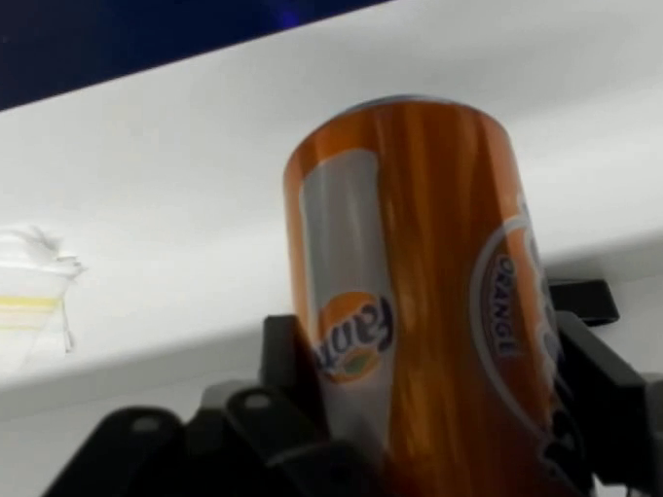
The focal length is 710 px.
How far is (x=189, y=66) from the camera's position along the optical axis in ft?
0.680

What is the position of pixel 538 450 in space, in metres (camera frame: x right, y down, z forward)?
(0.037, 0.036, 0.128)

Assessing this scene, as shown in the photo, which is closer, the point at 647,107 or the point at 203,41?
the point at 203,41

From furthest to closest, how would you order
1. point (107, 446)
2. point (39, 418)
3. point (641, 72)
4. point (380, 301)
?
1. point (39, 418)
2. point (641, 72)
3. point (380, 301)
4. point (107, 446)

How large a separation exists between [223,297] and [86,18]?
0.613 ft

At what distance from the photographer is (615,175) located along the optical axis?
33.4 centimetres

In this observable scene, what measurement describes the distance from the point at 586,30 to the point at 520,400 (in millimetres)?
145

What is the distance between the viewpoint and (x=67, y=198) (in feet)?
0.844

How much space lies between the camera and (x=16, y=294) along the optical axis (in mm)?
317

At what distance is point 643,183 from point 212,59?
9.07 inches

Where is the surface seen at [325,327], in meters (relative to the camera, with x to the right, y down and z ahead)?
(-0.001, 0.016, 0.146)

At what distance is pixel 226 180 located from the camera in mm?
268

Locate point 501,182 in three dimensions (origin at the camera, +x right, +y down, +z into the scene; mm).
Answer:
(36, -14, 154)

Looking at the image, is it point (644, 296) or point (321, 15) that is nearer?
point (321, 15)

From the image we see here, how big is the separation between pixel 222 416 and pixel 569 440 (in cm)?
6.4

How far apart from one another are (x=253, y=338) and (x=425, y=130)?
0.322m

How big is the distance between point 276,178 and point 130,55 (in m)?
0.081

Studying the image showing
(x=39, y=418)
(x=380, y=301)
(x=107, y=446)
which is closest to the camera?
(x=107, y=446)

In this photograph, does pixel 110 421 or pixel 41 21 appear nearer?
pixel 110 421

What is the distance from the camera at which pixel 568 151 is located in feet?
0.991

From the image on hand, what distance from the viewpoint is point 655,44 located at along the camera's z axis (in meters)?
0.244

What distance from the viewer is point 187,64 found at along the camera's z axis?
0.206 m

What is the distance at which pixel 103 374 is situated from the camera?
460 millimetres
